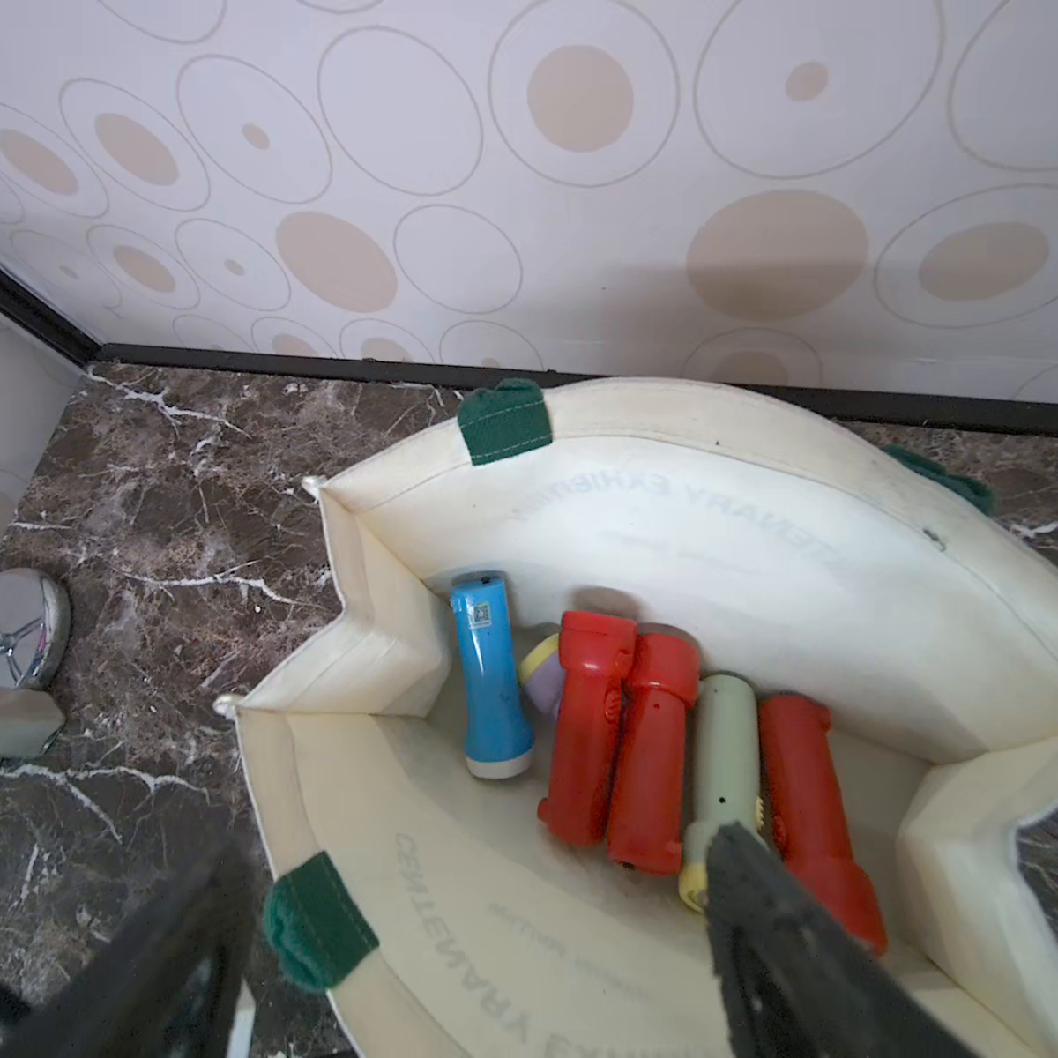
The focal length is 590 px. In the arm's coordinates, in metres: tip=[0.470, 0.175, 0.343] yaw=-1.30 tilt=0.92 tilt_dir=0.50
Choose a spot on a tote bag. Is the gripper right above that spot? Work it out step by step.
Tote bag: at (732, 549)
Where the gripper would land: (615, 827)
Offset right in the image ≈ 0.070 m
Offset up in the image ≈ 0.114 m
Image right, in the arm's axes = (cos(yaw), sin(yaw)) = (cos(-1.30), sin(-1.30)) = (0.267, -0.964)
Image up, in the arm's axes = (-sin(yaw), cos(yaw)) = (0.964, 0.267)
Move = offset right × image right + offset up × image up = 0.070 × (0.267, -0.964) + 0.114 × (0.964, 0.267) = (0.129, -0.037) m
Target = tip + move = (0.470, 0.175) + (0.129, -0.037) = (0.599, 0.138) m
Length of the move = √(0.129² + (-0.037)²) = 0.134 m
Lined up (within 0.02 m)? 0.134 ≥ 0.02, so no
